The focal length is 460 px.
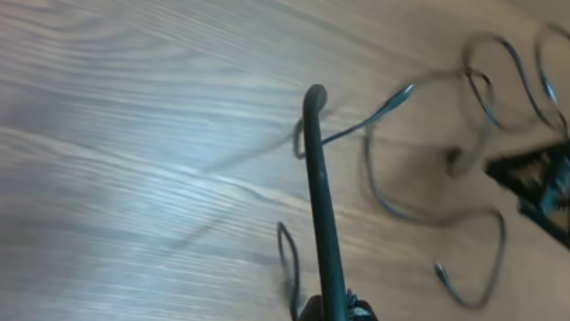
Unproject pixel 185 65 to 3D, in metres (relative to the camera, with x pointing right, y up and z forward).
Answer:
(-0.101, 0.098, 0.486)

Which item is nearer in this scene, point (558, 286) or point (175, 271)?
point (175, 271)

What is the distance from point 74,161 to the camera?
44.4cm

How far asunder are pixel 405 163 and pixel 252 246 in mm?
227

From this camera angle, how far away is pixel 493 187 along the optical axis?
643 millimetres

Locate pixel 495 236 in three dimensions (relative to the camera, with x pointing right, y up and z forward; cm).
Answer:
(31.0, -11.2, 63.9)

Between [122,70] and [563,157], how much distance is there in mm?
415

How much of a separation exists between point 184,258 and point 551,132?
601mm

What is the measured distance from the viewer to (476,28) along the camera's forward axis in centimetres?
64.8

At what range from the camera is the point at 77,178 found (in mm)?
444

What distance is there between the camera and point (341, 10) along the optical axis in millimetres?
560

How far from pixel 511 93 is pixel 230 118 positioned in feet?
1.470

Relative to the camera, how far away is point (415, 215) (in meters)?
0.587

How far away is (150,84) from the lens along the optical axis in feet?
1.551

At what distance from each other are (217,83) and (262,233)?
0.553 feet

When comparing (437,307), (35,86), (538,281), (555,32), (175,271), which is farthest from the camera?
(555,32)

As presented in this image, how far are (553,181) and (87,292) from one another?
1.399 ft

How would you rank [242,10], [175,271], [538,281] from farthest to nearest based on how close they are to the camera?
[538,281], [242,10], [175,271]

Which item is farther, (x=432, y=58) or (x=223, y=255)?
(x=432, y=58)

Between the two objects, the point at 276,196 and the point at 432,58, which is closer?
the point at 276,196

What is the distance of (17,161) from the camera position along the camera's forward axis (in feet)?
1.404

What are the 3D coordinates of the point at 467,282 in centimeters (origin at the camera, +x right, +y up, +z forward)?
(25.6, -17.2, 61.5)

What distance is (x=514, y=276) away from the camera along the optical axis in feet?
2.133
